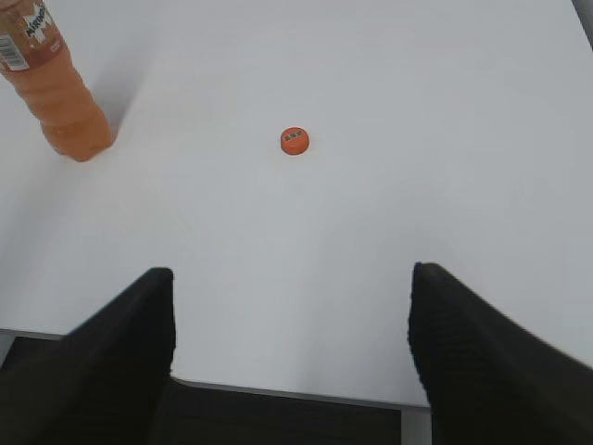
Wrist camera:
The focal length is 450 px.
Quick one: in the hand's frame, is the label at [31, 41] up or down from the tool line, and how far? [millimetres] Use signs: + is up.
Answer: +41
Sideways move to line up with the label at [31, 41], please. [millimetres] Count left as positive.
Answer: +205
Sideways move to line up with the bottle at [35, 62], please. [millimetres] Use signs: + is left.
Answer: +209
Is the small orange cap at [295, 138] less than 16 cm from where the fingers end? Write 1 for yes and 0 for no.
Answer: 0
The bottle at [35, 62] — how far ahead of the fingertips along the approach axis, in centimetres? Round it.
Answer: 30
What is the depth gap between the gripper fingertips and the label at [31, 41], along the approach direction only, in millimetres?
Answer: 297
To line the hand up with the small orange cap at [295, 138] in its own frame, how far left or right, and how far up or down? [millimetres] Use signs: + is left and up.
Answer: (-7, -54)
